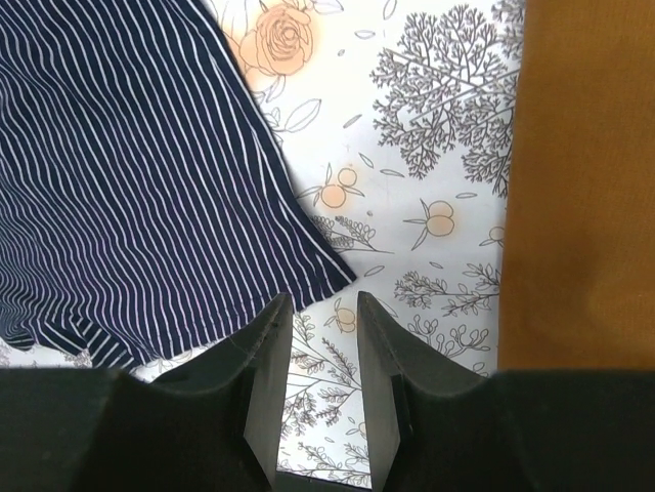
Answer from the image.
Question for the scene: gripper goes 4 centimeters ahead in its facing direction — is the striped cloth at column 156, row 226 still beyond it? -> yes
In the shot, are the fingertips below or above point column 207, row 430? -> above
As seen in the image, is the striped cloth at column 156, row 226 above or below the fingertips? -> above
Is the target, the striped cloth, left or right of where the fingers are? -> left
